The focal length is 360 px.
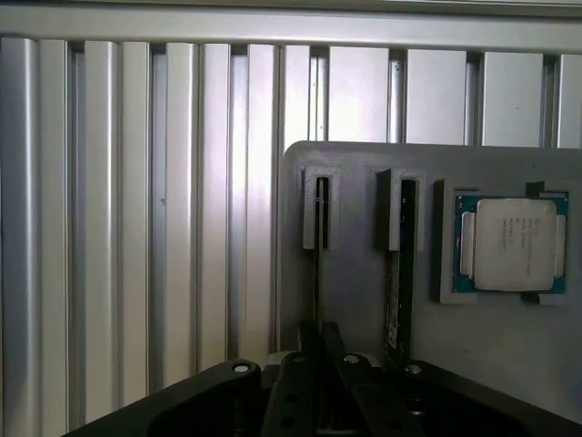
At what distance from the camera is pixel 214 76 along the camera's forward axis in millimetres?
177

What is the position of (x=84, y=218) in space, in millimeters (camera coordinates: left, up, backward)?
(103, 2, -178)

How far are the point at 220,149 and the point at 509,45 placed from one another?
0.156 m

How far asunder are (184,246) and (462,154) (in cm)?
14.4

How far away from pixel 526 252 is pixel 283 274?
11.2 centimetres

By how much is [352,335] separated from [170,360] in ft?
0.301

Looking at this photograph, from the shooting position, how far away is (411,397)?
0.097m

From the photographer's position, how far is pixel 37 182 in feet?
0.576

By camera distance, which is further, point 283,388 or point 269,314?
point 269,314

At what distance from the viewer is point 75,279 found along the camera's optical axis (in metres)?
0.178

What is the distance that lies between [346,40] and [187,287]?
0.146 metres

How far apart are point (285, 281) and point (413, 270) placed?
0.060 meters

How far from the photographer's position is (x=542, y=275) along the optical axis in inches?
6.35

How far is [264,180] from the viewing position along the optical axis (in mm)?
179

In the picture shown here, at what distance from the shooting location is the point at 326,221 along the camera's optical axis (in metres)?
0.151

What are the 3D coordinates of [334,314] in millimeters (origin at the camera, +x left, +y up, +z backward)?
(-21, -44, -172)

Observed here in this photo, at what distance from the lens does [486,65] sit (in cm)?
18.0

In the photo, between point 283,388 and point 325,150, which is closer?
point 283,388

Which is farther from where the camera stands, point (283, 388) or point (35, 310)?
point (35, 310)

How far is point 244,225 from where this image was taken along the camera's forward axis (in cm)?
18.1

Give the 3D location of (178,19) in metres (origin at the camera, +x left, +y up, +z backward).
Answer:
(0.055, 0.100, -0.175)
